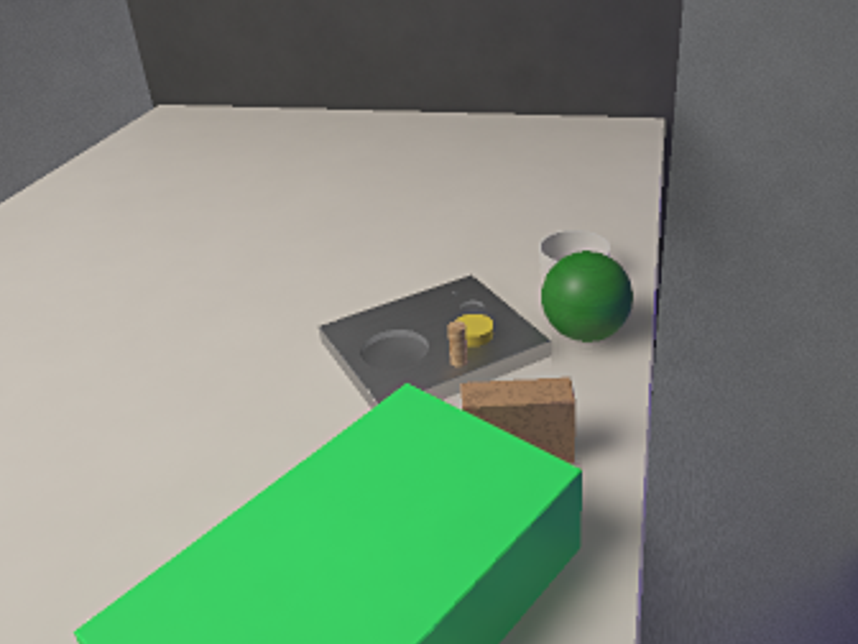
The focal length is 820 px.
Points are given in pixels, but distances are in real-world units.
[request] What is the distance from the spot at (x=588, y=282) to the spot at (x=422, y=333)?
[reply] roughly 0.128 m
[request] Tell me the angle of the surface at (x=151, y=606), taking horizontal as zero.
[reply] roughly 0°
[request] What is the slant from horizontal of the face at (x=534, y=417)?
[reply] roughly 89°
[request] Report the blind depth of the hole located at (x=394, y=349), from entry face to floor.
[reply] roughly 0.006 m
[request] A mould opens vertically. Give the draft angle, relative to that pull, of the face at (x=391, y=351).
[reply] roughly 89°
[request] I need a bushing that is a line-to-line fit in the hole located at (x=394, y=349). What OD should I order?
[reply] roughly 0.049 m
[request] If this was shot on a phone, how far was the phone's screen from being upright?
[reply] roughly 34°
